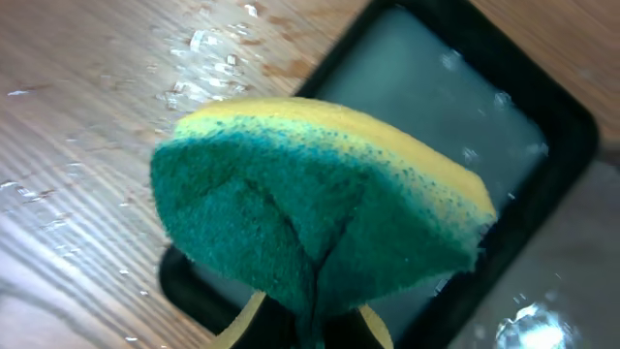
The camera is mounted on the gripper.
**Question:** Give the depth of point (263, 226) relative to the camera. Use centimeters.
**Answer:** 7.0 centimeters.

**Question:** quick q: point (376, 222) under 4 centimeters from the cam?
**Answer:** No.

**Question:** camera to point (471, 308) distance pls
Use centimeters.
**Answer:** 21.4 centimeters.

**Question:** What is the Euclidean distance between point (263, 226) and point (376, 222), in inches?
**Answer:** 1.0 inches.

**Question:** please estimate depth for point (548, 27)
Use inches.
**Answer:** 10.0 inches.

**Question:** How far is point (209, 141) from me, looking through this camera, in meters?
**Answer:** 0.065 meters.

